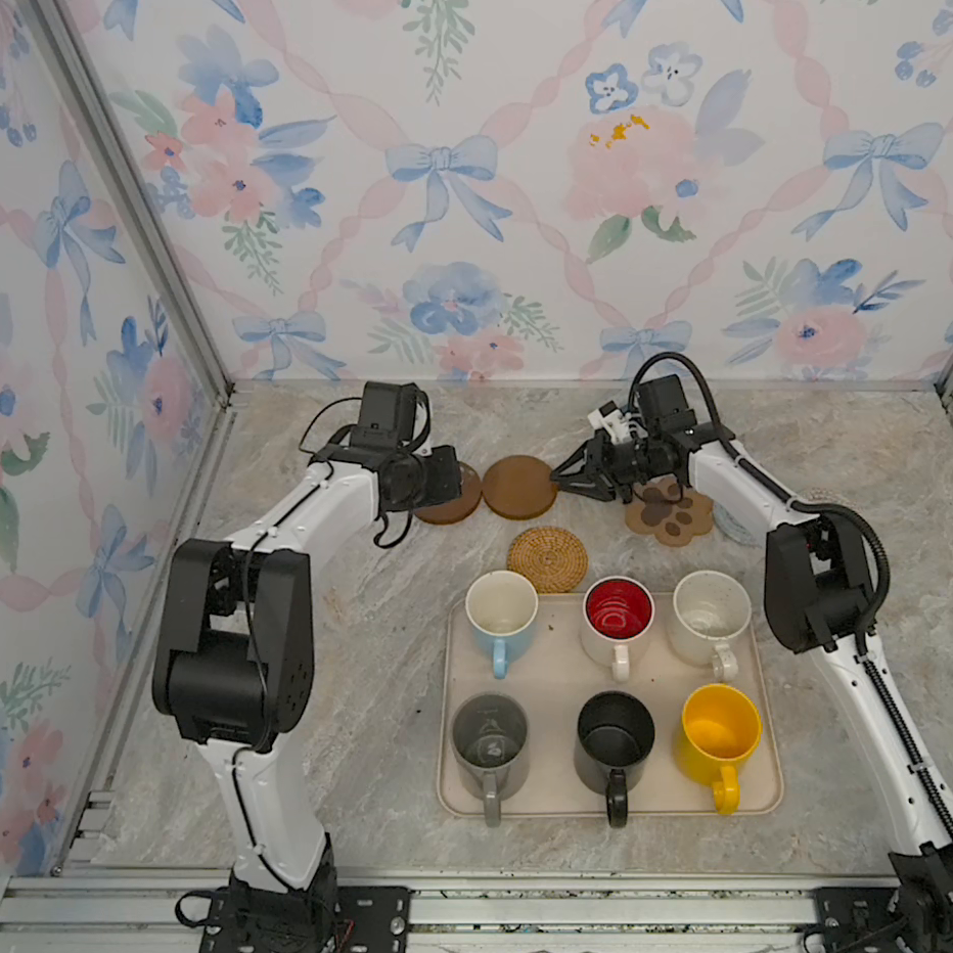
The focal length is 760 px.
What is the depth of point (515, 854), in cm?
80.3
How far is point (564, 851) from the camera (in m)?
0.807
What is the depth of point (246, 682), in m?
0.511
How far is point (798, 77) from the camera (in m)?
0.899
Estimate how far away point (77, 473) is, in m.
0.895
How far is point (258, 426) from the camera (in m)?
1.180
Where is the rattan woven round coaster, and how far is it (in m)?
(553, 559), 1.022 m
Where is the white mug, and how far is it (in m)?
(712, 607), 0.935 m
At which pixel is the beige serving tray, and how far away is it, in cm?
(554, 673), 93.0 cm
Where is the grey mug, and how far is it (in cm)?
(490, 734), 84.6 cm
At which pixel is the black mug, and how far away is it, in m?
(613, 744), 0.866 m
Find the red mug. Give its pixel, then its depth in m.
(618, 611), 0.946 m
